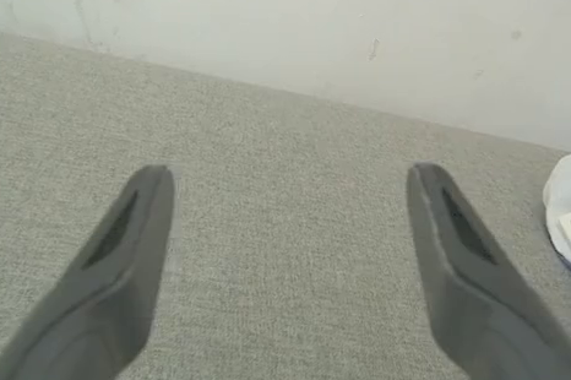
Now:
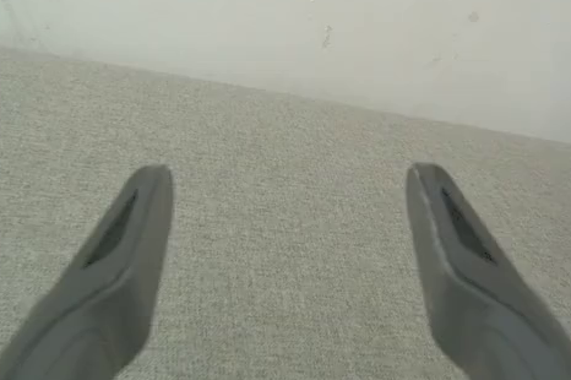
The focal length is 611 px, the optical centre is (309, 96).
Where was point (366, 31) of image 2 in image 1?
[411, 44]
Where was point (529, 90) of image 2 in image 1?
[569, 106]
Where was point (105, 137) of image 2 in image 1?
[177, 132]
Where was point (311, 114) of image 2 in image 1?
[360, 120]
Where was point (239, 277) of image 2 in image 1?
[298, 259]
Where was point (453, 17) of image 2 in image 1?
[496, 34]
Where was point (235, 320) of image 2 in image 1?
[296, 295]
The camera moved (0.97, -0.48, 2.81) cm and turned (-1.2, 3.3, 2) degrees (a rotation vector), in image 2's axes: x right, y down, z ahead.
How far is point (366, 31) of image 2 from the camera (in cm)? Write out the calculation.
Same point in image 1: (411, 44)
Lens distortion: small
With the camera's turn undone = (411, 44) rotated by (1.2, -3.3, -2) degrees = (373, 29)
Shift in x = 373 - 366 = 7 px, too small to triangulate
Depth by eye ~ 54.0 cm
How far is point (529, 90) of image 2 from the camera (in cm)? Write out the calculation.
Same point in image 1: (569, 106)
Lens distortion: small
With the camera's turn undone = (569, 106) rotated by (1.2, -3.3, -2) degrees = (528, 85)
Shift in y = 85 - 90 = -5 px, too small to triangulate
Depth by eye ~ 59.8 cm
